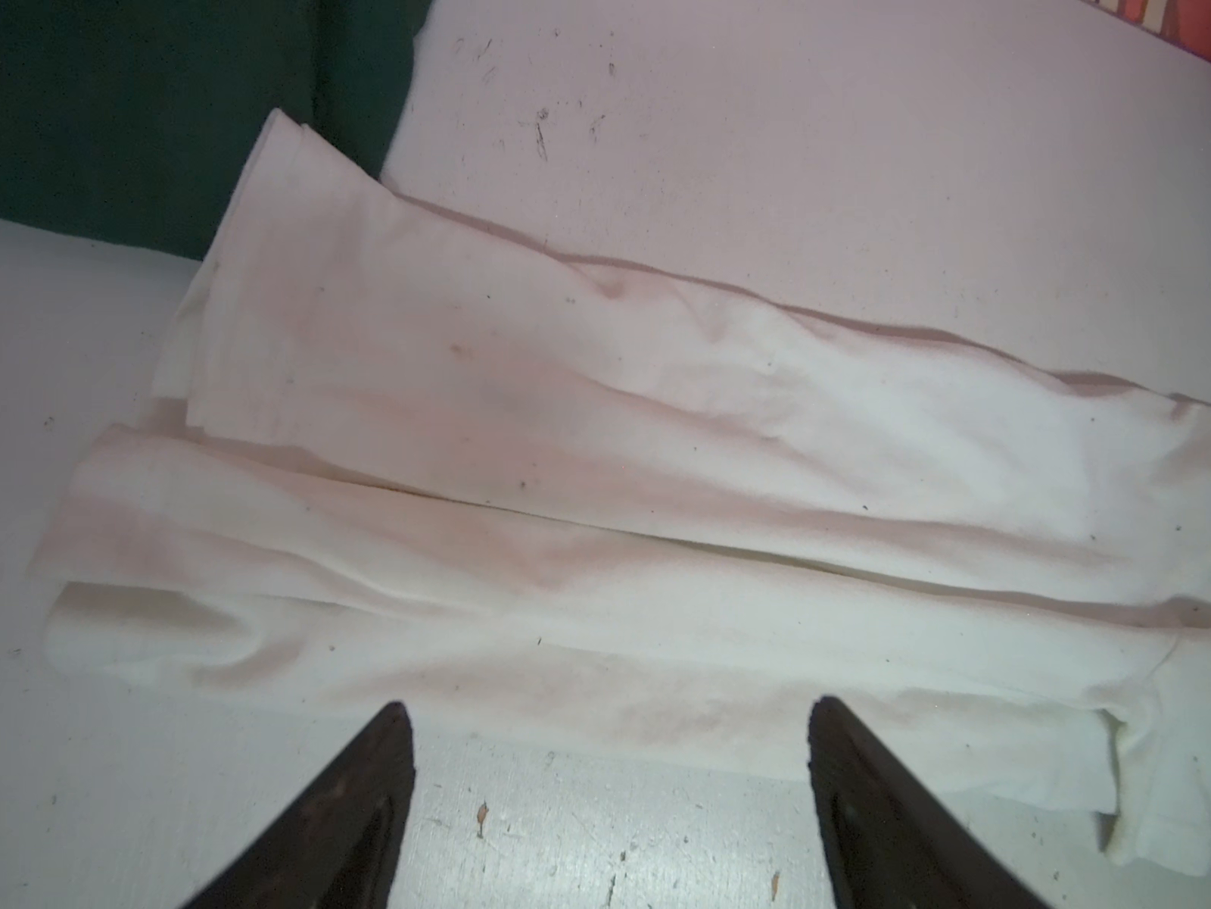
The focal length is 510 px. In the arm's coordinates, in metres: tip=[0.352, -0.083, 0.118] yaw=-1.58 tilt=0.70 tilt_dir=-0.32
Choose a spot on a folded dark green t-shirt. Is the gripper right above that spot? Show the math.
Folded dark green t-shirt: at (109, 103)
Going straight down, the gripper lands at: (530, 643)
Error right in the picture ≈ -0.139 m
Error up in the picture ≈ 0.161 m
Picture right, in the arm's axes = (cos(yaw), sin(yaw)) = (cos(-1.58), sin(-1.58)) = (-0.009, -1.000)
Picture up, in the arm's axes = (-sin(yaw), cos(yaw)) = (1.000, -0.009)
Move = error right × picture right + error up × picture up = -0.139 × (-0.009, -1.000) + 0.161 × (1.000, -0.009) = (0.162, 0.138) m
Target = tip + move = (0.352, -0.083) + (0.162, 0.138) = (0.514, 0.055) m
Length of the move = √(0.162² + 0.138²) = 0.213 m
Lined up (within 0.02 m)? 0.213 ≥ 0.02, so no
